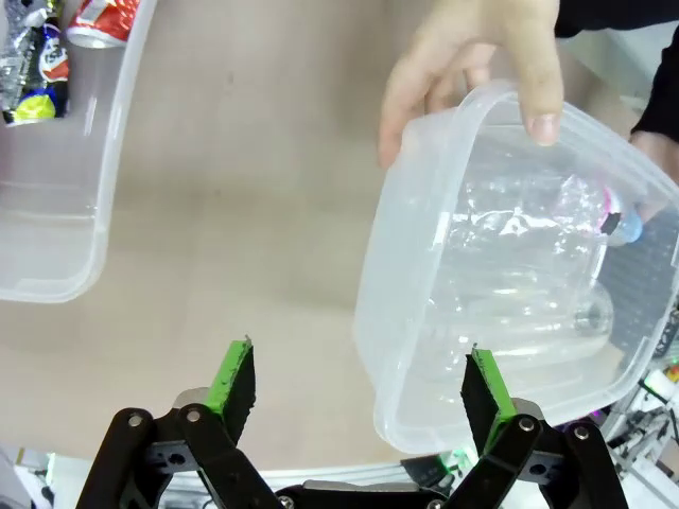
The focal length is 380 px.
The surface at [56, 83] vs the surface at [582, 434], which is nearer the lens?
=> surface at [582, 434]
Any idea how far the surface at [351, 295] is from the surface at [630, 441]? Answer in cm. Number only.
=> 201.3
distance camera the surface at [630, 441]
Answer in cm. Number only.
=> 140.3
The surface at [117, 380] is how far from the camera? Answer in cm. Number only.
=> 32.9
Which is the more faraway one, the surface at [334, 94] or the surface at [351, 295]?
=> surface at [351, 295]
